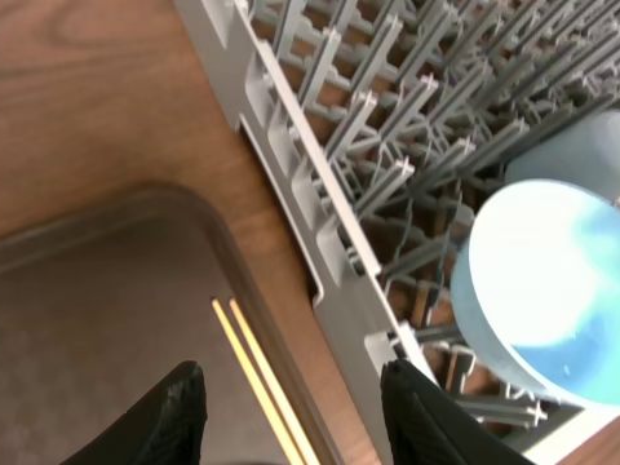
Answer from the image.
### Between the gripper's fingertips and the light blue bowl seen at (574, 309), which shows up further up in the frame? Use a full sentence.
The light blue bowl seen at (574, 309) is further up in the frame.

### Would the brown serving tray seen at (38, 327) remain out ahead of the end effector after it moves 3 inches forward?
Yes.

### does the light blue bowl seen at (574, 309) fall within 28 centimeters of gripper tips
Yes.

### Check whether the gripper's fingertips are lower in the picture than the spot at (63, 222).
Yes.

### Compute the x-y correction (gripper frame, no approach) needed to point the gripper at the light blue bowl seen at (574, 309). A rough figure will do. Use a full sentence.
In the gripper frame, pointing the fingers straight at the light blue bowl seen at (574, 309) calls for a shift of 16 centimeters to the right and 8 centimeters down.

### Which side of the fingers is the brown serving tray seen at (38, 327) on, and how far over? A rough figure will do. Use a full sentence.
To line the gripper up with the brown serving tray seen at (38, 327), it needs to move 16 centimeters to the left.

